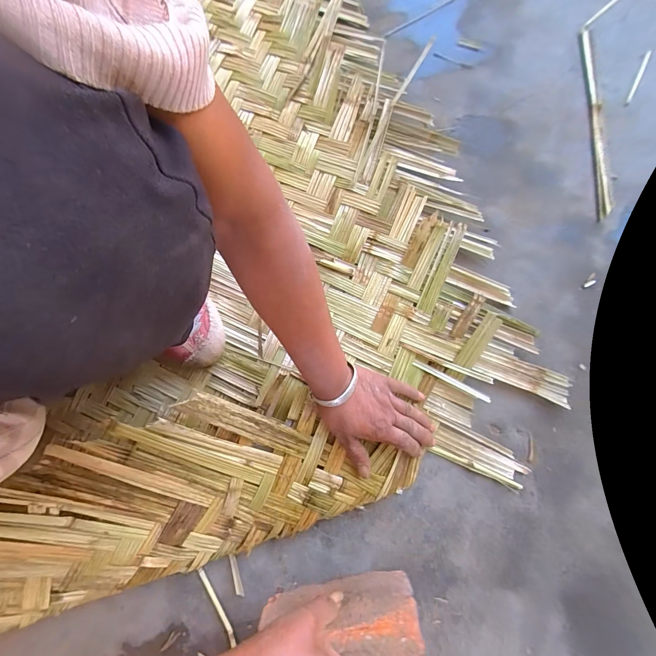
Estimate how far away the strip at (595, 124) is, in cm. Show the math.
Opposite edges: (586, 28), (604, 219)
True size ≈ 28.9 cm
Size in the image = √((604 − 586)² + (219 − 28)²) = 192 px
Focal length ≈ 320 px
Depth = focal length × true size ÷ size in the image = 320 × 28.9 ÷ 192 = 48.2 cm
